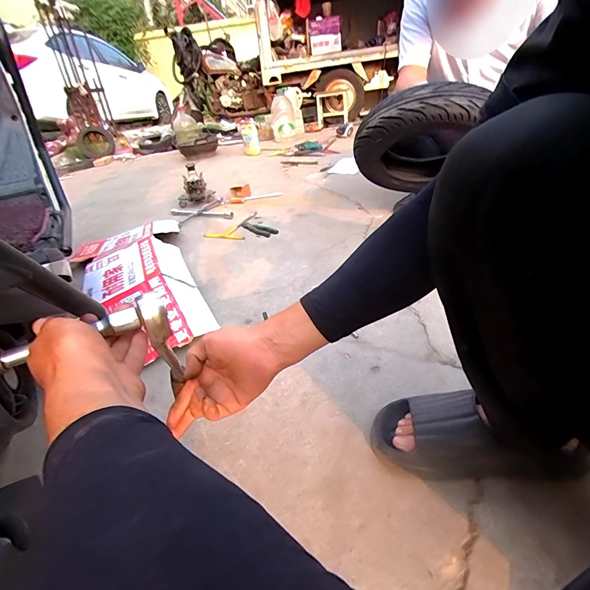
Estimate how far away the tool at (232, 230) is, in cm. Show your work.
Edges: (203, 236), (257, 213)
Physical span across the line of sight: about 24.6 cm
Span in the image = sqrt((257 - 203)^2 + (236 - 213)^2) = 59 px
Focal length: about 360 px
Depth = focal length * physical span / span in the image = 360 * 24.6 / 59 = 150.1 cm
